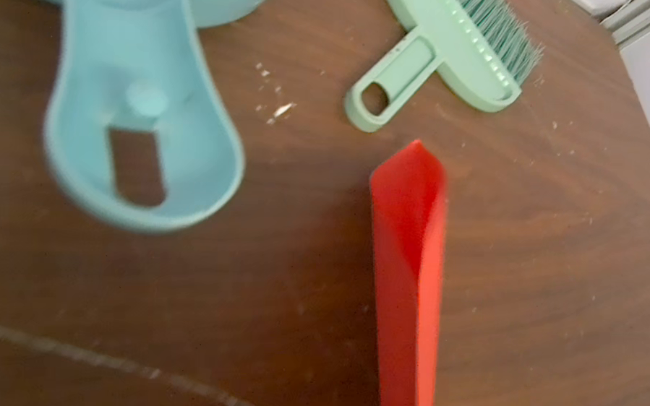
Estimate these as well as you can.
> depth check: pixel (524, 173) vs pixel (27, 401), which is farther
Pixel (524, 173)
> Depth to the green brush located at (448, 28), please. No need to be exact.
262 millimeters
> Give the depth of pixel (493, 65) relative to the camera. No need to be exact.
275 millimeters
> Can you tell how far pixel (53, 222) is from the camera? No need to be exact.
135 millimeters
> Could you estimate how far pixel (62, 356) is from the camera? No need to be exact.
127 millimeters
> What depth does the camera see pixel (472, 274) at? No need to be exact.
216 millimeters
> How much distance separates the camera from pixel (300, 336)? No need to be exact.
159 millimeters
